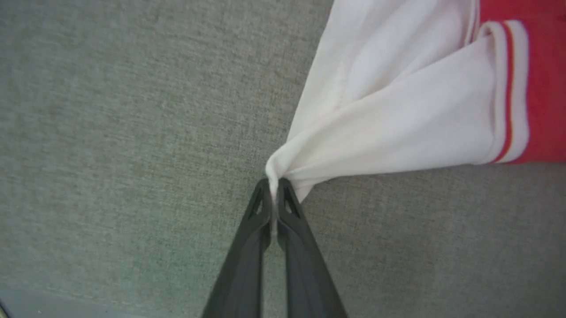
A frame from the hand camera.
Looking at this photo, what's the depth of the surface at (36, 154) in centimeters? 8.4
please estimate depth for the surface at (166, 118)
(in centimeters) 9.1
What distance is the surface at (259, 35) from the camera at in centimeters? 9.3
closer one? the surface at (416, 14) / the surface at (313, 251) surface at (313, 251)
